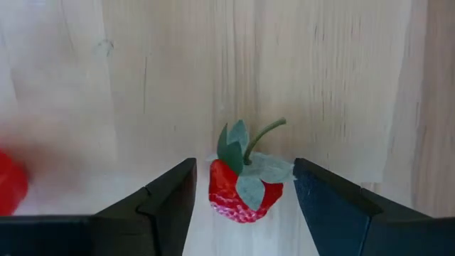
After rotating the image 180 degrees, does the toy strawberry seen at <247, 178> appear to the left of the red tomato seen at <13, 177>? Yes
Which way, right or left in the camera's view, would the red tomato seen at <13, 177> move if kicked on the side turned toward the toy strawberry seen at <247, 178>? Left
